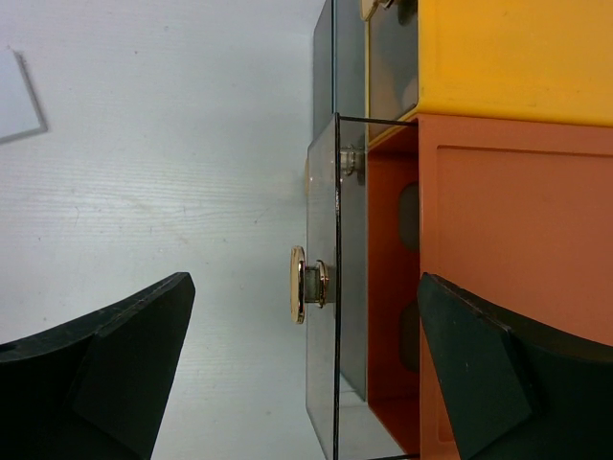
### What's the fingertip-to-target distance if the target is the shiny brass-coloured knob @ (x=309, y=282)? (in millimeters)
about 36 mm

